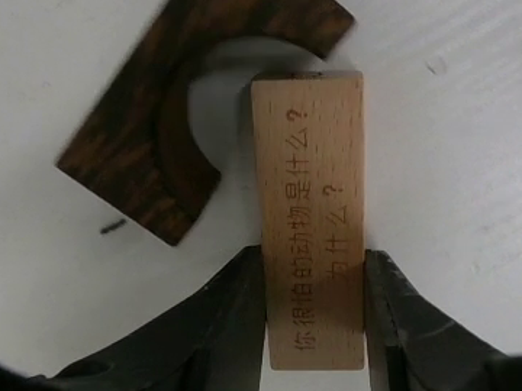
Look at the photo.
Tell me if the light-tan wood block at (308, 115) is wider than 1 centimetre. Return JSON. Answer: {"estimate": true}
